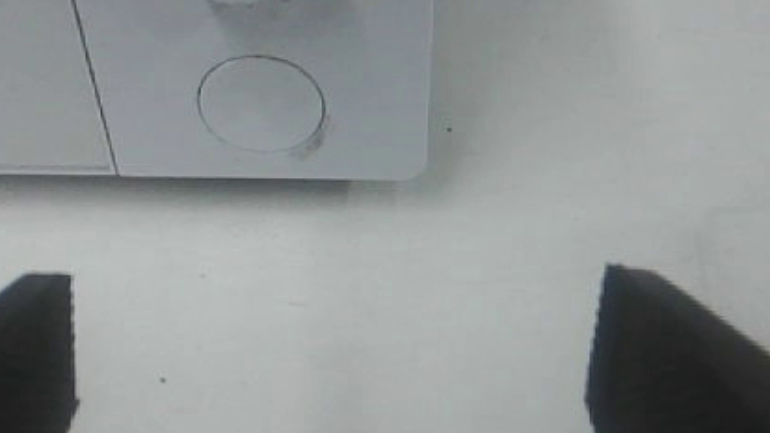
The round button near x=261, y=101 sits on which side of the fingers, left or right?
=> My answer: left.
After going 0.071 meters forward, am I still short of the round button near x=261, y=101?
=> Yes
